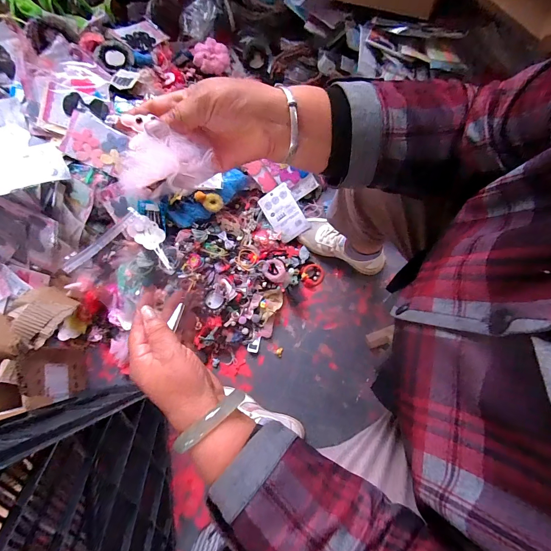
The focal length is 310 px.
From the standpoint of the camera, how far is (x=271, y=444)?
10.46 inches

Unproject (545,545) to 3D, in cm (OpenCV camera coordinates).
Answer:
(13.8, 13.7, 15.9)

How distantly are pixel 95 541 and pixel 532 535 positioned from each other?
1.828 ft

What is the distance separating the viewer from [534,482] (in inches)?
6.66

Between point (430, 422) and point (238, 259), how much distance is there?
60.8 cm

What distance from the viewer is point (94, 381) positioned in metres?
0.771

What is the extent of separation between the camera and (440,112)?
27.6 cm

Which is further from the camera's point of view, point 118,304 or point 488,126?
point 118,304

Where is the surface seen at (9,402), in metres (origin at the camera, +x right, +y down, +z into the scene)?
(-0.590, 0.280, 0.688)

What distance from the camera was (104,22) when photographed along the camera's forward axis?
0.806m

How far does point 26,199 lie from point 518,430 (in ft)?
2.905

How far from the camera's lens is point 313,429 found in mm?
733

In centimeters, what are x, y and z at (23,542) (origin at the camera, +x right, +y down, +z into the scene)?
(-27.5, 29.1, 34.0)

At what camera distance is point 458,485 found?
209mm

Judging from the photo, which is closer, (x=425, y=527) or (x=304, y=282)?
(x=425, y=527)

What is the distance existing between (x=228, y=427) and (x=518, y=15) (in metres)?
1.135

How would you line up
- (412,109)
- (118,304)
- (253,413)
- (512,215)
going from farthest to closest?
(118,304), (253,413), (412,109), (512,215)

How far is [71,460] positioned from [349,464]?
0.383m

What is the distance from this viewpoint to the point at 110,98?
71.3 centimetres

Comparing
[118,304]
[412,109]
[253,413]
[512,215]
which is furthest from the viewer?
[118,304]

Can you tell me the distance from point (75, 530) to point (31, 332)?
0.369 meters

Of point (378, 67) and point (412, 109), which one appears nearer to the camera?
point (412, 109)

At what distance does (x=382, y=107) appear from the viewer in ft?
0.878
